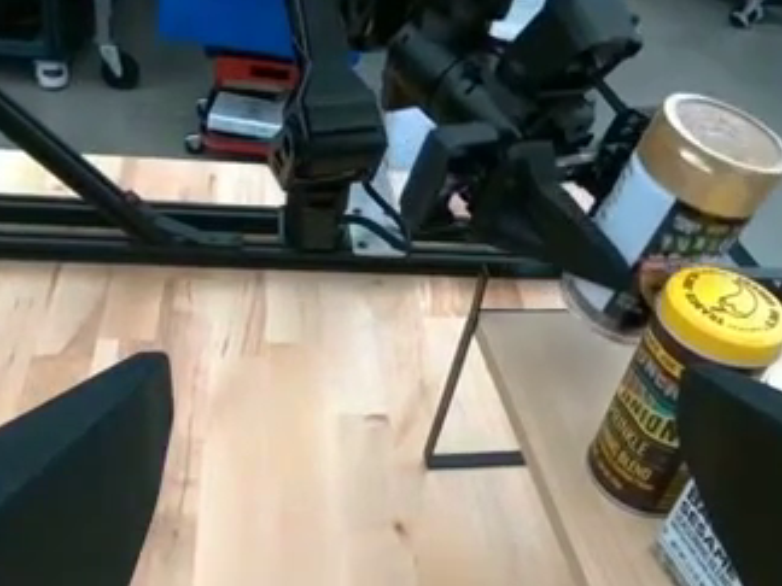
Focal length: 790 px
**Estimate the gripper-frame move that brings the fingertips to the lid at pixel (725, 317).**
right: 13.2 cm, down: 7.2 cm and forward: 18.0 cm

